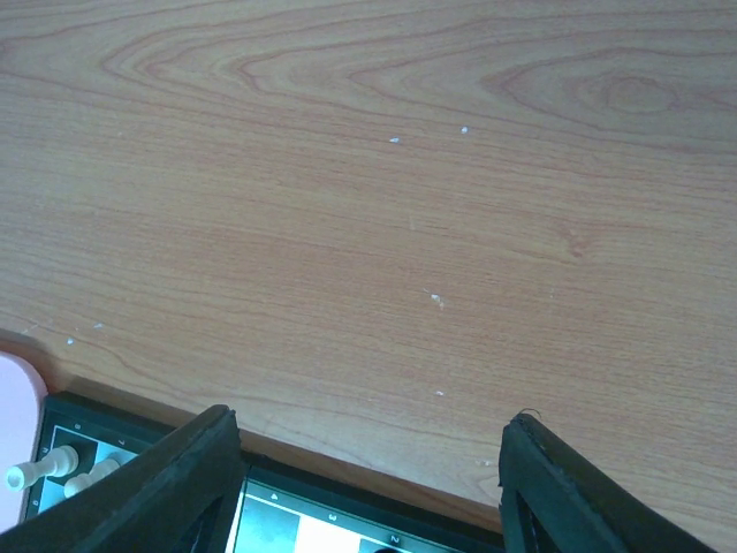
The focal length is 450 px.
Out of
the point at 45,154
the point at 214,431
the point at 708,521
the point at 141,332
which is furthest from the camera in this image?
the point at 45,154

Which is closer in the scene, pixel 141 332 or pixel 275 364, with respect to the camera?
pixel 275 364

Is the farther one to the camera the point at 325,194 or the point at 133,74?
the point at 133,74

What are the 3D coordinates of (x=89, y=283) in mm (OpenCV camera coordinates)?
(-176, 5, 281)

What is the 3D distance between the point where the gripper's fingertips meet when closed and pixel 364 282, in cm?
14.2

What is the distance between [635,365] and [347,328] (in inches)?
5.36

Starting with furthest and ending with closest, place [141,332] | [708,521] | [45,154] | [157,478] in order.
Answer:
[45,154]
[141,332]
[708,521]
[157,478]

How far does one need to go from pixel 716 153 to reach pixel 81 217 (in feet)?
1.14

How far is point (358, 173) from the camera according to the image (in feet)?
0.78

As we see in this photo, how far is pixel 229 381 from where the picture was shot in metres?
0.25

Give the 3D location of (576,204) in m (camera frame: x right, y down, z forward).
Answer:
(0.097, -0.033, 0.209)

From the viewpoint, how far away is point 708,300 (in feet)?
0.64

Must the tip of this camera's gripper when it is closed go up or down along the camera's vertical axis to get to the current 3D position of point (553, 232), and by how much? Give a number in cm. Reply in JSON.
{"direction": "up", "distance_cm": 5.4}

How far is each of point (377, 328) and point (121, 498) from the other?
17.4 centimetres

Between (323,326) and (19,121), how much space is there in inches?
10.05

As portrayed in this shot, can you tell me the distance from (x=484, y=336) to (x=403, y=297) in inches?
1.72

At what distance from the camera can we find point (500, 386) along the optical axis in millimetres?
215

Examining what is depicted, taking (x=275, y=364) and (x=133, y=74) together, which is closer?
(x=275, y=364)

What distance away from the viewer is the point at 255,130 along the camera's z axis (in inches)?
9.99

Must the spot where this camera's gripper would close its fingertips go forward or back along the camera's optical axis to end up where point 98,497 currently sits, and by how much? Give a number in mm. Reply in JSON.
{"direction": "back", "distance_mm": 34}

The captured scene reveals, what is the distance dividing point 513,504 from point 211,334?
0.21 meters

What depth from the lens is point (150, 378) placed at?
0.27 meters

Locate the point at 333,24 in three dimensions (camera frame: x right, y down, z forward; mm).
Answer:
(-20, -136, 244)

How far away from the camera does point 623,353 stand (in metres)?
0.20

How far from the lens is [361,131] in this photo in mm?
238

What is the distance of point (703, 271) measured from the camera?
0.640ft

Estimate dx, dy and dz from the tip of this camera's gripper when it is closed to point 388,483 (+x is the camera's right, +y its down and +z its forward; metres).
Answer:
(0.009, 0.071, 0.132)
